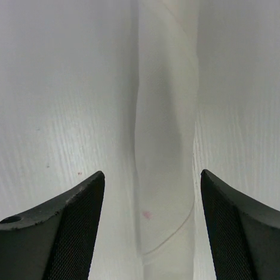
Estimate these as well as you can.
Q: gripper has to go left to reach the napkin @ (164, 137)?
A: no
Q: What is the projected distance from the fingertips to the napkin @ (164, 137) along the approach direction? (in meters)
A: 0.056 m
